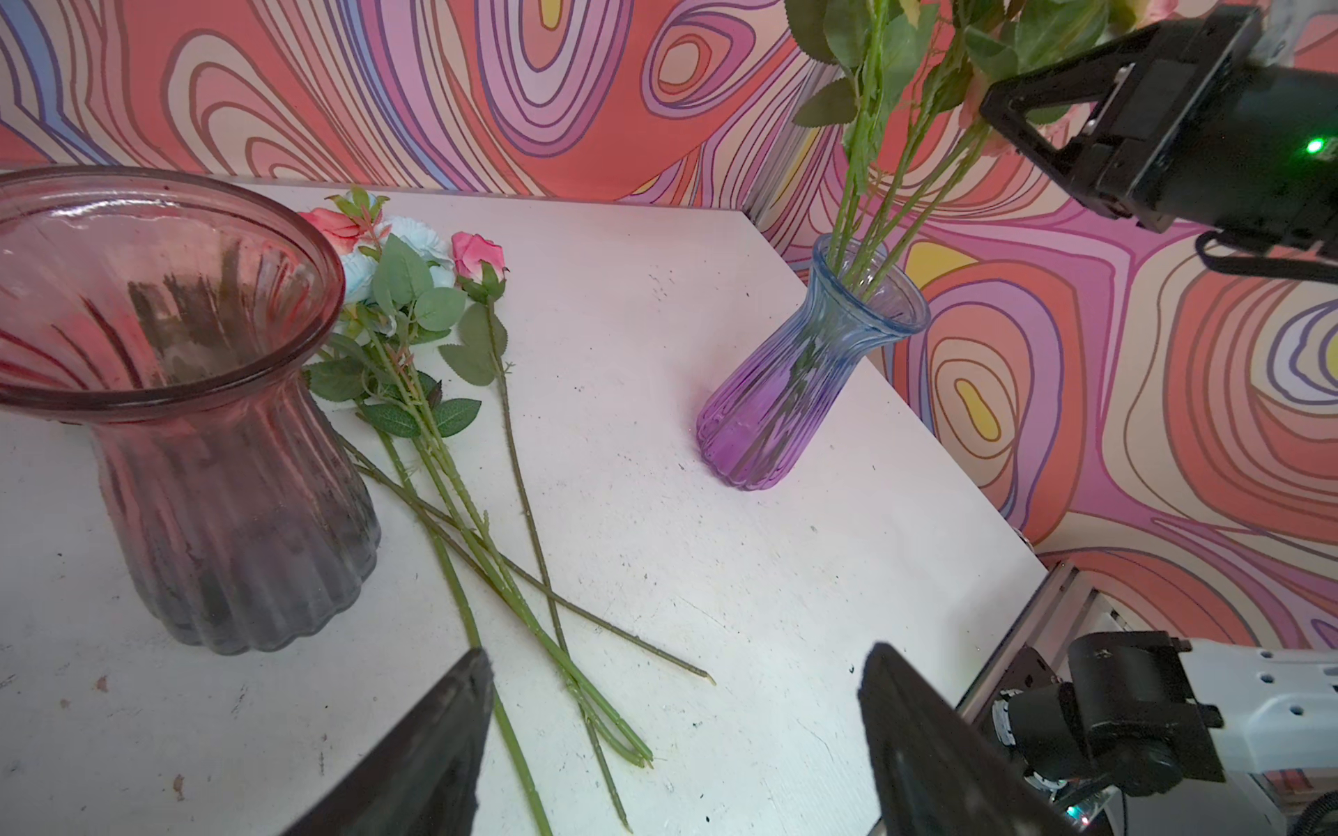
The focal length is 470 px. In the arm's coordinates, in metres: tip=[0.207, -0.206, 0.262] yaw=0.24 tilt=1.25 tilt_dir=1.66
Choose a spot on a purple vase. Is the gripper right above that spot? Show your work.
Purple vase: at (759, 419)
Going straight down, the gripper lands at: (490, 808)
Gap right in the picture ≈ 0.158 m
Gap up in the picture ≈ 0.250 m
Picture right, in the arm's axes = (cos(yaw), sin(yaw)) = (cos(0.24), sin(0.24)) = (0.971, 0.238)
Picture up, in the arm's axes = (-sin(yaw), cos(yaw)) = (-0.238, 0.971)
Move = gap right * picture right + gap up * picture up = 0.158 * (0.971, 0.238) + 0.250 * (-0.238, 0.971) = (0.094, 0.280) m
Target = tip + move = (0.207, -0.206) + (0.094, 0.280) = (0.301, 0.074) m
Distance to move = sqrt(0.094^2 + 0.280^2) = 0.295 m
Lined up (within 0.02 m)? 0.295 >= 0.02, so no
